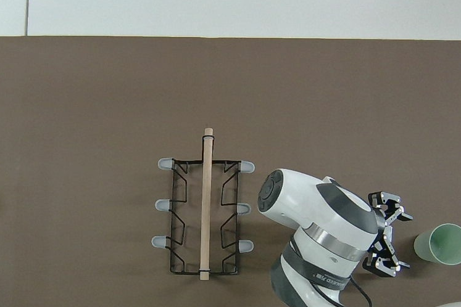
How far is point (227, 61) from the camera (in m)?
0.893
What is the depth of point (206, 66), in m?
0.894
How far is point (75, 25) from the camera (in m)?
0.907
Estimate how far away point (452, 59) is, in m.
0.892
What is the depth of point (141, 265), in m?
0.843
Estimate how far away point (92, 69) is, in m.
0.892
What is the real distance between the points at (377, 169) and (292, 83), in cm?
25.2
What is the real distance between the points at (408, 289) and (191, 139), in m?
0.533
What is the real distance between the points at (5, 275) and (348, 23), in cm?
89.0
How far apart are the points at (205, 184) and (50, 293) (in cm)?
40.2
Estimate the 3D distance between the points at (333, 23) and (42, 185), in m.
0.707
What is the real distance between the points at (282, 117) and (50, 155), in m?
0.488
